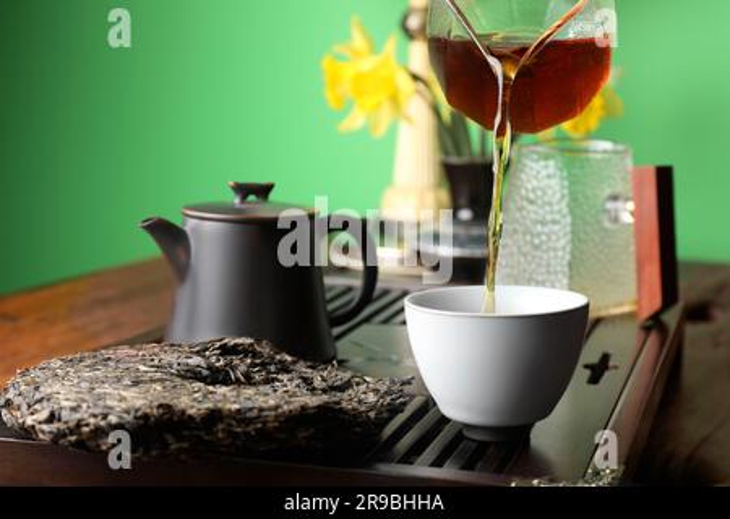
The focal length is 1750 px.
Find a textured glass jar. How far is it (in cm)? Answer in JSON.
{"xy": [571, 223], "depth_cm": 111.7}
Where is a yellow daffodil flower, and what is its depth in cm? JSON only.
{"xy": [367, 83], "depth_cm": 131.1}
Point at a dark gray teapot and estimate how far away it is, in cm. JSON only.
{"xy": [257, 273], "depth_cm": 92.2}
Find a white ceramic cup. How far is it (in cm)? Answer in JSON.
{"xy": [497, 354], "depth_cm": 79.5}
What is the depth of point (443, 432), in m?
0.82
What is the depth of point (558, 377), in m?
0.81
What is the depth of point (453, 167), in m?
1.34
